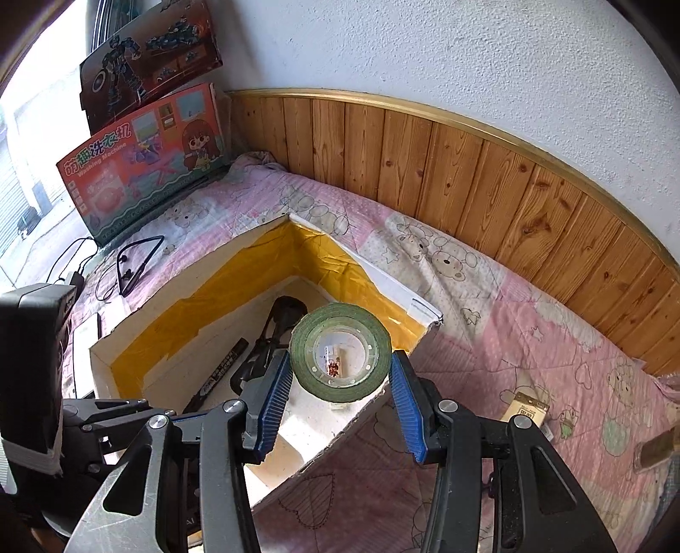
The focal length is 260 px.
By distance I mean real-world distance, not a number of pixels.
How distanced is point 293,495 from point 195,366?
192mm

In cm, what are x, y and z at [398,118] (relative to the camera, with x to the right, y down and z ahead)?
(10.1, -29.2, 37.2)

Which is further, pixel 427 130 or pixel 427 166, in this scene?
pixel 427 166

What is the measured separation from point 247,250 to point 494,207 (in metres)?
0.387

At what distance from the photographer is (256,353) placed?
0.303m

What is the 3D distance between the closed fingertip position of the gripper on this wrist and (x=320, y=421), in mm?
173

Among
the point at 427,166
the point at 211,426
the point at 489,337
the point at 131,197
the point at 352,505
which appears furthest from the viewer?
the point at 131,197

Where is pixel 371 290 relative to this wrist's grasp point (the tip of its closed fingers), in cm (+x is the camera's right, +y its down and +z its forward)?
(3.2, -3.5, 14.3)

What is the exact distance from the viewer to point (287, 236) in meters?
0.323

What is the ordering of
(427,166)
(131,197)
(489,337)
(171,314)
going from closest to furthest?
(171,314)
(489,337)
(427,166)
(131,197)

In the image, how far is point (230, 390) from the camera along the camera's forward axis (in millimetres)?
271

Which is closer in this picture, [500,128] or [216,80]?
[500,128]

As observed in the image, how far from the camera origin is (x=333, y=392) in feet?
0.364

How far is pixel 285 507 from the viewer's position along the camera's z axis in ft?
0.641

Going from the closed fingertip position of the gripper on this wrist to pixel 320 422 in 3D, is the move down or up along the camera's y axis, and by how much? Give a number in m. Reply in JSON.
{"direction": "down", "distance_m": 0.110}

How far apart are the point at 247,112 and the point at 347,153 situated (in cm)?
34.2

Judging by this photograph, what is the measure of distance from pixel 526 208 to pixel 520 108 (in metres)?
0.162

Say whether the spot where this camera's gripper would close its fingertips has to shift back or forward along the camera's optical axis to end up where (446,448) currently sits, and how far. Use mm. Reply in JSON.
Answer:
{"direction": "back", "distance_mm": 69}

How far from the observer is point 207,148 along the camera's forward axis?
604mm

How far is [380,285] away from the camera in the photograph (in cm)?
25.5

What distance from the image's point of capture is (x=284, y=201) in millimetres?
520

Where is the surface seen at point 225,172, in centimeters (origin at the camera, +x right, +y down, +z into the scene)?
(-32.9, -33.7, 64.9)

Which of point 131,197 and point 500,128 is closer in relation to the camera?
point 500,128

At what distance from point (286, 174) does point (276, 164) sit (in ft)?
0.251

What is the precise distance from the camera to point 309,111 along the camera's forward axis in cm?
46.6

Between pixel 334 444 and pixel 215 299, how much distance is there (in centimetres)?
22.6

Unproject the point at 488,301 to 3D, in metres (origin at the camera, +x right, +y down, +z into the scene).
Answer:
(0.234, 0.020, 0.363)
